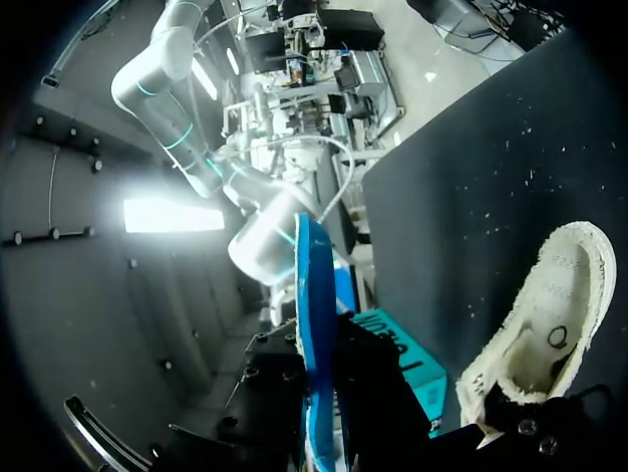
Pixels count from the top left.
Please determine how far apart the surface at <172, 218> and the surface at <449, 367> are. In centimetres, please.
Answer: about 278.2 centimetres
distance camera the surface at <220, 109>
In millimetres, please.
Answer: about 4122 millimetres
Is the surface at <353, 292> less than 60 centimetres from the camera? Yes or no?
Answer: no
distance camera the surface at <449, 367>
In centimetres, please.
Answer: about 25.4 centimetres
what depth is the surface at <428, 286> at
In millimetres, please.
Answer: about 329 millimetres
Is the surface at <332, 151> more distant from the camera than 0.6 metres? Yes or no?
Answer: yes
